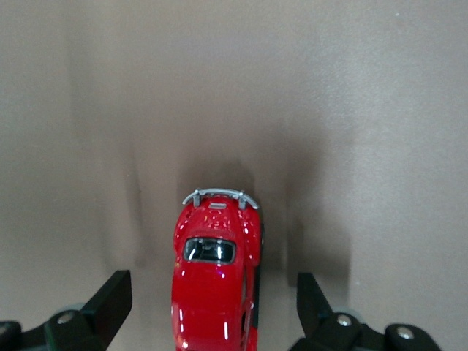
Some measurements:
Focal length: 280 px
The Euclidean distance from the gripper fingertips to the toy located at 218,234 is 1.9 in.
